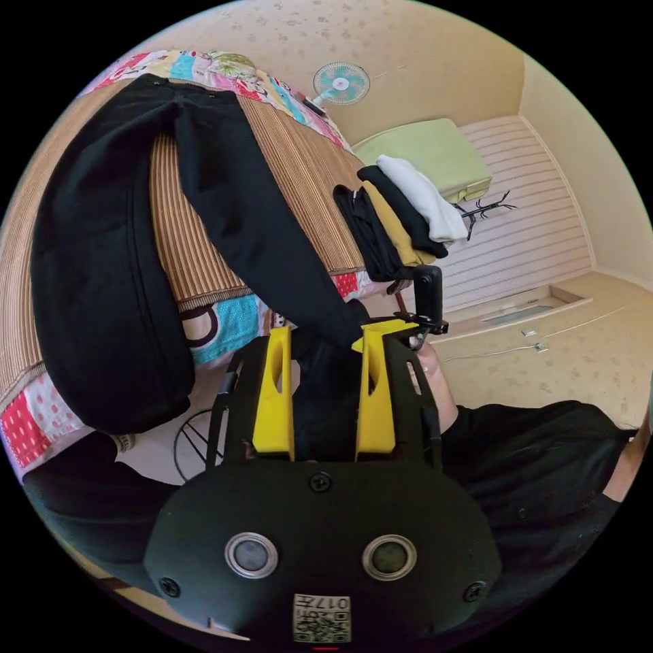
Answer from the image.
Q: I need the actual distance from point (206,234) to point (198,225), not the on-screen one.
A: 0.022 m
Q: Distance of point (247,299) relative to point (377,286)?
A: 0.601 m
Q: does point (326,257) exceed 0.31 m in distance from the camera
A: yep
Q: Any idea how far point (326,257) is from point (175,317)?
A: 0.421 m
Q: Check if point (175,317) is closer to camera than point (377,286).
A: yep
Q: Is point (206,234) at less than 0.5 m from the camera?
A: yep
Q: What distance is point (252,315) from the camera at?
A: 0.329 m
